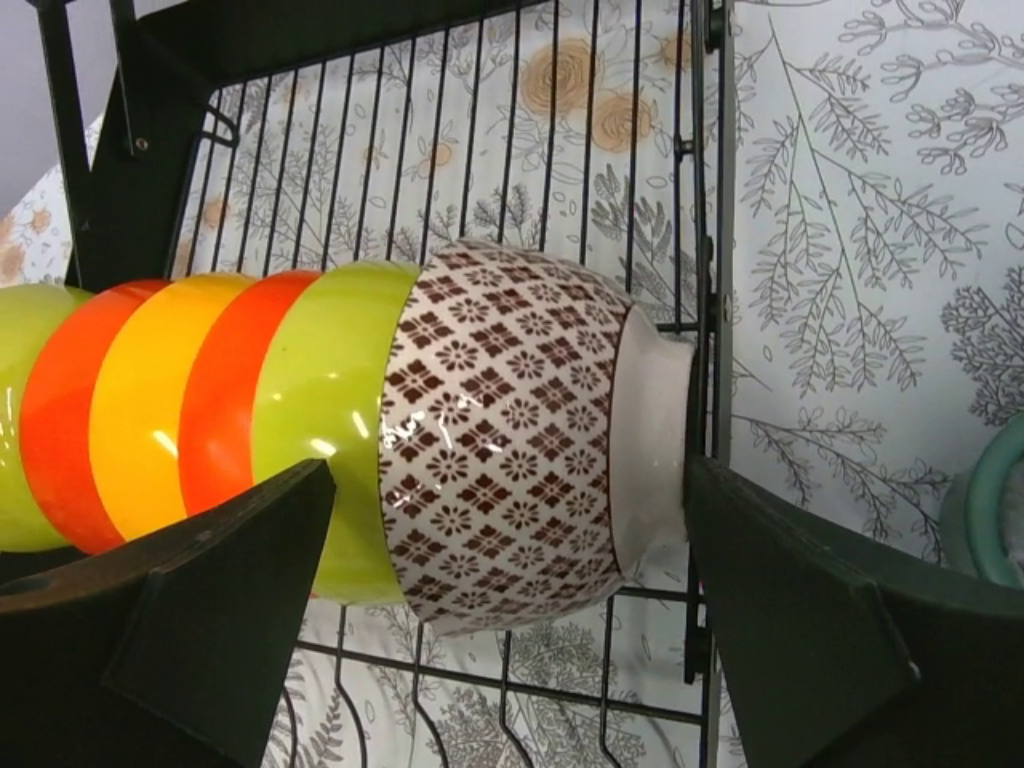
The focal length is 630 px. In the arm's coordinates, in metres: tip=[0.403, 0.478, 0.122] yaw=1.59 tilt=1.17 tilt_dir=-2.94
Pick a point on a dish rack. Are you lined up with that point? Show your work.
Dish rack: at (197, 60)
Spot straight below the gripper: (506, 471)
Gap right in the image ≈ -0.199 m
Gap up in the image ≈ 0.230 m
Image right, in the arm's axes = (cos(yaw), sin(yaw)) = (cos(1.59), sin(1.59)) = (-0.019, 1.000)
Image up, in the arm's axes = (-sin(yaw), cos(yaw)) = (-1.000, -0.019)
Move = gap right * image right + gap up * image up = -0.199 * (-0.019, 1.000) + 0.230 * (-1.000, -0.019) = (-0.226, -0.203) m
New position = tip + move = (0.403, 0.478) + (-0.226, -0.203) = (0.177, 0.275) m
Distance to move = sqrt((-0.226)^2 + (-0.203)^2) = 0.304 m
Lined up (within 0.02 m)? 0.304 >= 0.02, so no
